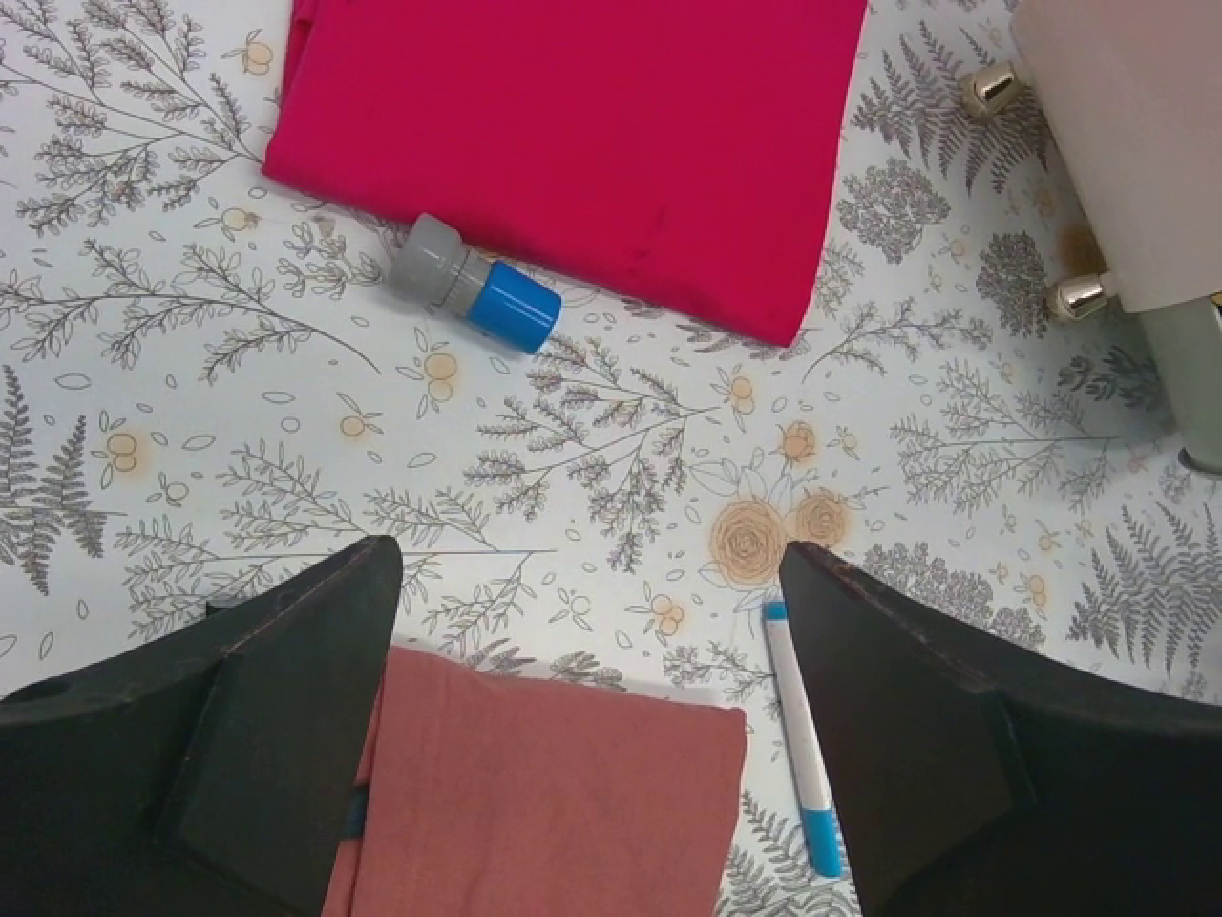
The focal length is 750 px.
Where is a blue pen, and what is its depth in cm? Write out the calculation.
Location: (804, 782)
Endpoints: (775, 603), (830, 876)
Size in the image = √((830 − 775)² + (876 − 603)²) = 278 px
Actual size ≈ 12.5 cm
Distance = focal length × actual size ÷ size in the image = 750 × 12.5 ÷ 278 = 33.7 cm
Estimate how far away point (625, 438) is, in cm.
32.7
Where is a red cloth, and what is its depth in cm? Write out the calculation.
Location: (638, 148)
Endpoints: (287, 74), (833, 174)
Size in the image = √((833 − 287)² + (174 − 74)²) = 555 px
Actual size ≈ 24.5 cm
Distance = focal length × actual size ÷ size in the image = 750 × 24.5 ÷ 555 = 33.1 cm
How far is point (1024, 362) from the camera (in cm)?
41.4
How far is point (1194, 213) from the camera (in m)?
0.324
